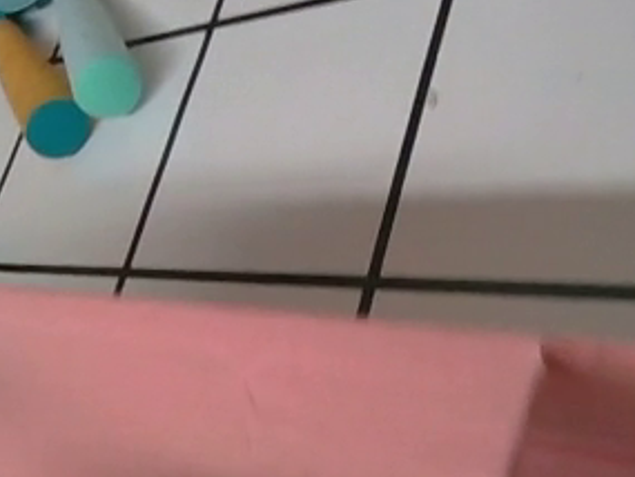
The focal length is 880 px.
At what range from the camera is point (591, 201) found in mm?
210

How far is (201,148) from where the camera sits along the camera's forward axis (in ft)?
0.986

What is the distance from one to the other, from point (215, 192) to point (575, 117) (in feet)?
0.382

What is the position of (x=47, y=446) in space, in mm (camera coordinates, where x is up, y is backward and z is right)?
(-28, -114, -36)

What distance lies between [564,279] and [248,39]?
0.156 metres

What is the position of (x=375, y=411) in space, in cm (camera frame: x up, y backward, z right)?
(-1.7, -8.8, 0.6)

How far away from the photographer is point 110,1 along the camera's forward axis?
382 mm

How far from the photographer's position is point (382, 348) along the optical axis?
0.091m

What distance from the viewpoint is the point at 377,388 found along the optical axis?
0.291ft

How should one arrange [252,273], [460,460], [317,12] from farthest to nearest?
[317,12] > [252,273] > [460,460]

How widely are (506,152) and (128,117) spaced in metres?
0.162

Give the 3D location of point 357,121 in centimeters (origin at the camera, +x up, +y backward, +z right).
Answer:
(3.4, -26.5, 1.1)

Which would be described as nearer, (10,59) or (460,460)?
(460,460)

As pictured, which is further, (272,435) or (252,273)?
(252,273)

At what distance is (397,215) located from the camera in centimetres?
24.0

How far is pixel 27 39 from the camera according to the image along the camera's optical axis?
0.388 m

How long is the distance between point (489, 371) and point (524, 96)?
0.164 meters

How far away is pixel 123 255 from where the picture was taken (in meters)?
0.300

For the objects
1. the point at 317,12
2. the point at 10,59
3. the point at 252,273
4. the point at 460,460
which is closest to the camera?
the point at 460,460

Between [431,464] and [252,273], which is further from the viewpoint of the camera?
[252,273]

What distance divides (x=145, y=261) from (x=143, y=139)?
0.180 feet

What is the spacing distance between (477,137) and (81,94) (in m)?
0.153

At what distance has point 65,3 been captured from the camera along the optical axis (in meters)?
0.362
